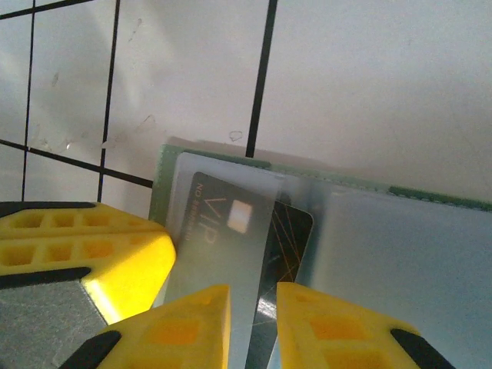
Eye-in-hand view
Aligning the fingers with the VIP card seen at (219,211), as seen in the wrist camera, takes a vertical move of 1.1 cm up.
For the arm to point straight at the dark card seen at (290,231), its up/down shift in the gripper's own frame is 1.3 cm up.
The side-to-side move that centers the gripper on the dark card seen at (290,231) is 1.3 cm right.
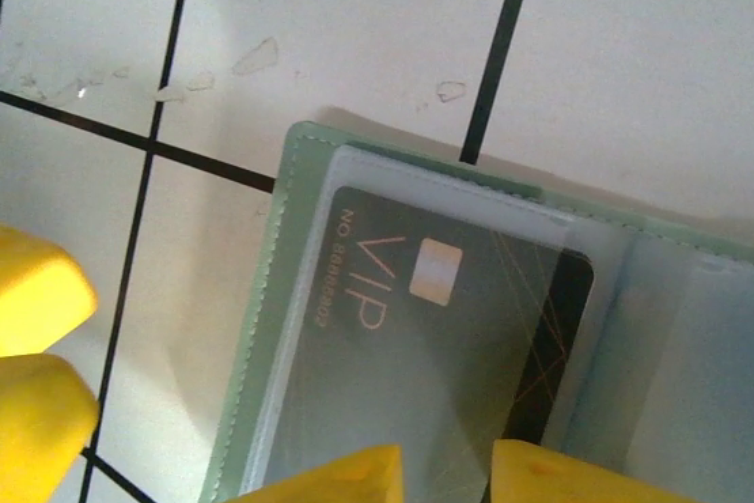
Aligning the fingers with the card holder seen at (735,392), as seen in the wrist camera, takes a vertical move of 2.3 cm up.
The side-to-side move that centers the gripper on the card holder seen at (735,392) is 4.1 cm right.
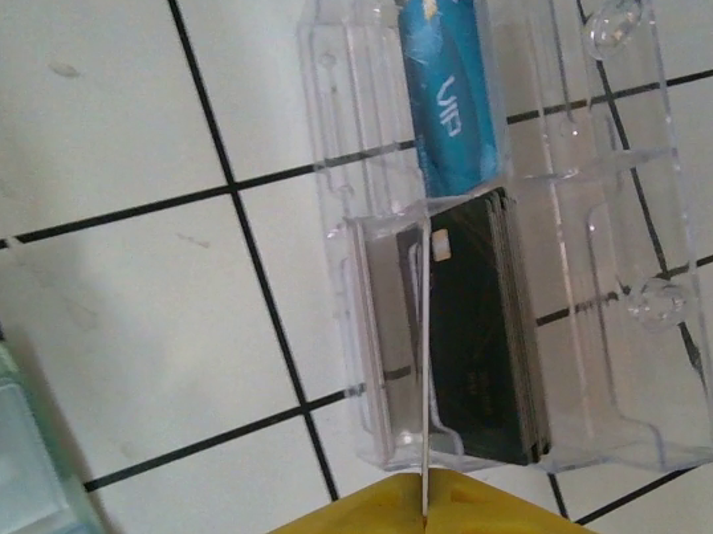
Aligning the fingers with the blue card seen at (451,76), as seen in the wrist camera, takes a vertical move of 6.3 cm up.
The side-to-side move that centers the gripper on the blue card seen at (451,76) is 1.2 cm right.
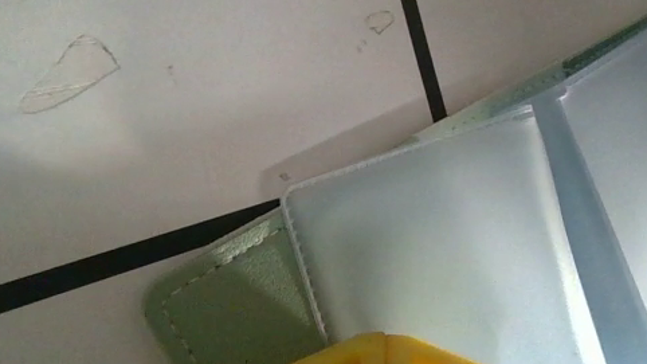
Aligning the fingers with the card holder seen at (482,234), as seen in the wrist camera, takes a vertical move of 1.4 cm up.
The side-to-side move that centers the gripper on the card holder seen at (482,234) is 2.0 cm right.
